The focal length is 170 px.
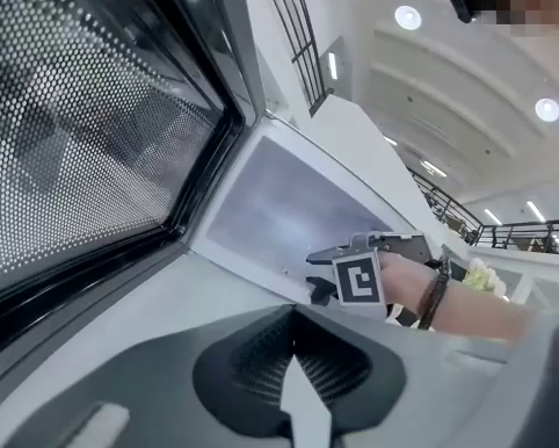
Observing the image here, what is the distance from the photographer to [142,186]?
0.12 m

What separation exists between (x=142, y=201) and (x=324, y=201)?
239mm

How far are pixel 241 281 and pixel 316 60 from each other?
423.7cm

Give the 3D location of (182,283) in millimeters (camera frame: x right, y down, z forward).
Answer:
(-130, 79, 215)

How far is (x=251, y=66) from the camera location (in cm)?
11.1

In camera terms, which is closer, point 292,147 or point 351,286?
point 351,286

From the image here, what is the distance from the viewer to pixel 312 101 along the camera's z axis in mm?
3573

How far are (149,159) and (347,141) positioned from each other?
3.69 metres

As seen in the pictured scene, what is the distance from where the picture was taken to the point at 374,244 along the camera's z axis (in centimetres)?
22.5

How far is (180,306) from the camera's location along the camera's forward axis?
0.19m

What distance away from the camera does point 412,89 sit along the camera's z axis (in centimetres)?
293.4

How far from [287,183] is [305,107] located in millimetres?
3786

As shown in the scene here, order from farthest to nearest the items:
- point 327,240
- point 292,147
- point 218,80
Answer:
point 327,240 > point 292,147 > point 218,80

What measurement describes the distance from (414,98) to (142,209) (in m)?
5.47

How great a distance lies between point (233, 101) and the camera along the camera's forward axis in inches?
5.21

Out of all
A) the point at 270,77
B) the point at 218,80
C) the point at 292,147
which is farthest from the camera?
the point at 270,77

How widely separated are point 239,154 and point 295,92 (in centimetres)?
344.1

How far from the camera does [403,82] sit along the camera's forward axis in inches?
116.99

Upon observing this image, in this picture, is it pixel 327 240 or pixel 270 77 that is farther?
pixel 270 77

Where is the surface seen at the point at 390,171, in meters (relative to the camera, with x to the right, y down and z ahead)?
(2.157, -1.050, 2.978)

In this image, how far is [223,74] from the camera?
0.10 m

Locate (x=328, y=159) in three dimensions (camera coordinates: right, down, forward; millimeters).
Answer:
(72, -96, 243)

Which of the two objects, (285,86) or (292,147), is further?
(285,86)
